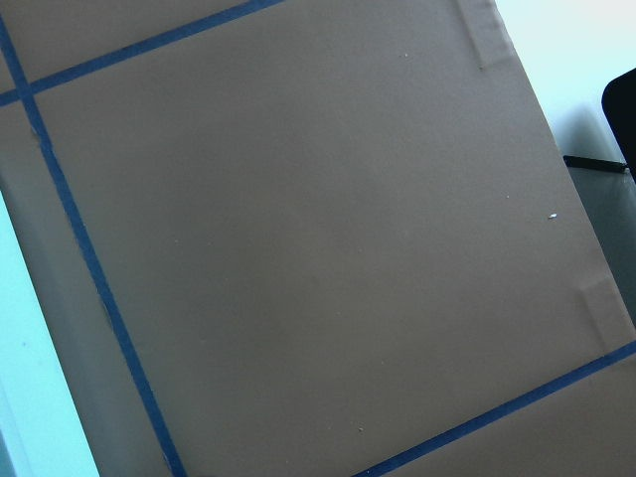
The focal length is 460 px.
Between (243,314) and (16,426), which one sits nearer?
(16,426)

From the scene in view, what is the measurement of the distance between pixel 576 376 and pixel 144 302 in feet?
1.211

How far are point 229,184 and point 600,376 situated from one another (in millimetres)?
358

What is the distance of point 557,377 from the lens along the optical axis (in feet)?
1.287

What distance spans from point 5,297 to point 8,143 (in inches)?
5.26

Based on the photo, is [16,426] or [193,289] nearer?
[16,426]

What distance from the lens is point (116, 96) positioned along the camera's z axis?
37.9 cm

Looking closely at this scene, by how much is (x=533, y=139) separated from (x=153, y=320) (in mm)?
357

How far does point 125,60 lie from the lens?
0.382 meters

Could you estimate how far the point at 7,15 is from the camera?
0.376m

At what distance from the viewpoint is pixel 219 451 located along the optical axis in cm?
37.0

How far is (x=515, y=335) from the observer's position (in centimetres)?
39.2

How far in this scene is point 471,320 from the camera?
0.390 meters

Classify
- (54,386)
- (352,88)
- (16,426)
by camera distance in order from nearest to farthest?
(16,426)
(54,386)
(352,88)

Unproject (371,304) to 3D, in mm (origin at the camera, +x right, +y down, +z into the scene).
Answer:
(44, 57, 385)

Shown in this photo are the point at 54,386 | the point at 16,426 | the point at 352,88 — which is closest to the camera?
the point at 16,426

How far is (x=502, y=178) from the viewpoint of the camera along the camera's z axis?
0.399 meters

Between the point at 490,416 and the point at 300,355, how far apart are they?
0.168 metres

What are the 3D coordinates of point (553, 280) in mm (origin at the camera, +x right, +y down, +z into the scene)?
(202, 38, 397)

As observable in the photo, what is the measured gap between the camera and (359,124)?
1.289 feet

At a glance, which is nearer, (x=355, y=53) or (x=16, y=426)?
(x=16, y=426)

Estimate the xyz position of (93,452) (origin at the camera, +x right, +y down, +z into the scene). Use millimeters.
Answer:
(-179, 171, 364)

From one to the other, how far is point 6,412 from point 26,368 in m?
0.045
